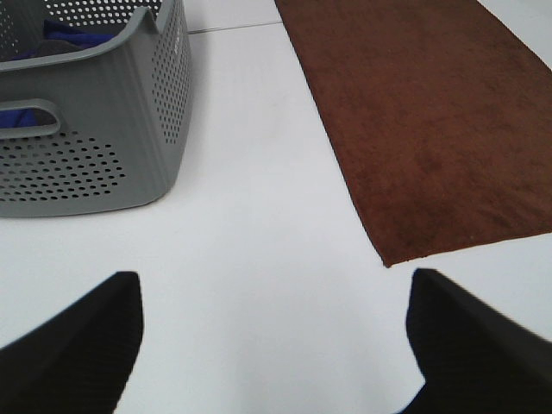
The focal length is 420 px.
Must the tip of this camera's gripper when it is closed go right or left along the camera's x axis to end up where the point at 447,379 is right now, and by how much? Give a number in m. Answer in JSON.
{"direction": "right", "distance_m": 0.040}

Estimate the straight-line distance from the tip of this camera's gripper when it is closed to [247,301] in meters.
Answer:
0.27

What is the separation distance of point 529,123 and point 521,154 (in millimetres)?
61

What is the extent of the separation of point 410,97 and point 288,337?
1.189 ft

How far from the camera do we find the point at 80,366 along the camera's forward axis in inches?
3.36

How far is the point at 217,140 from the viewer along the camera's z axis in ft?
1.71

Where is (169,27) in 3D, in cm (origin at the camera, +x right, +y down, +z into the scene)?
(-10.8, -16.5, 44.0)

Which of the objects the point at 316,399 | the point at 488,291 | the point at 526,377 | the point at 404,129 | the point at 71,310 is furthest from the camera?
the point at 404,129

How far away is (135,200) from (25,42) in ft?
1.11

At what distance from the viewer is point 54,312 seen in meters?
0.38

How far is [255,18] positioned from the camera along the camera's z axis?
71.3cm

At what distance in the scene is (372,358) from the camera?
0.35m

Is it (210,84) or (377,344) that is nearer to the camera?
(377,344)

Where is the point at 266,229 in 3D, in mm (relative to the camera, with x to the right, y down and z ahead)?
(-8, 42, 431)

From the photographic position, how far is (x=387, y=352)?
0.35 meters

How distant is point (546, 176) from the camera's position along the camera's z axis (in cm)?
46.9

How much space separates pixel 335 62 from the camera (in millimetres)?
622

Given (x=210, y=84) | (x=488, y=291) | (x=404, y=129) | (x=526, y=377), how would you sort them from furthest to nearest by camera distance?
(x=210, y=84), (x=404, y=129), (x=488, y=291), (x=526, y=377)

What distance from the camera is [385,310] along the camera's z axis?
37.2 centimetres

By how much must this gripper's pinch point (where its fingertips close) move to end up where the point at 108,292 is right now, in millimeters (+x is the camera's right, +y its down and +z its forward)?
(-39, -7, -21)

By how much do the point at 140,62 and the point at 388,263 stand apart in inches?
11.16

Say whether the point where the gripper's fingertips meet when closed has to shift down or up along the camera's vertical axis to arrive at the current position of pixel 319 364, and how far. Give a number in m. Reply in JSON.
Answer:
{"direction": "down", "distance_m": 0.110}

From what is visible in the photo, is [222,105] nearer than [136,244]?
No

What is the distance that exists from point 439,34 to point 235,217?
17.86 inches

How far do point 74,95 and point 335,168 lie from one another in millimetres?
275

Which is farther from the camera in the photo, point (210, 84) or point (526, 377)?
point (210, 84)

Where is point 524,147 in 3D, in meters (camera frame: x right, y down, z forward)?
(0.290, -0.047, 0.498)
